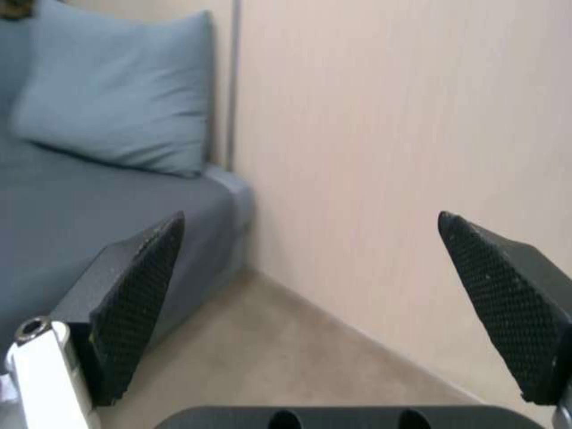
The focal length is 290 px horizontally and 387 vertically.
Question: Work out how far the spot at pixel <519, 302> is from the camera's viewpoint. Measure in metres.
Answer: About 0.080 m

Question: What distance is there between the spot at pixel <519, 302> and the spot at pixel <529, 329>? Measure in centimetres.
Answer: About 0.6 cm

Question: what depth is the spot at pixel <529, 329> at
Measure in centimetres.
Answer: About 7.7 cm

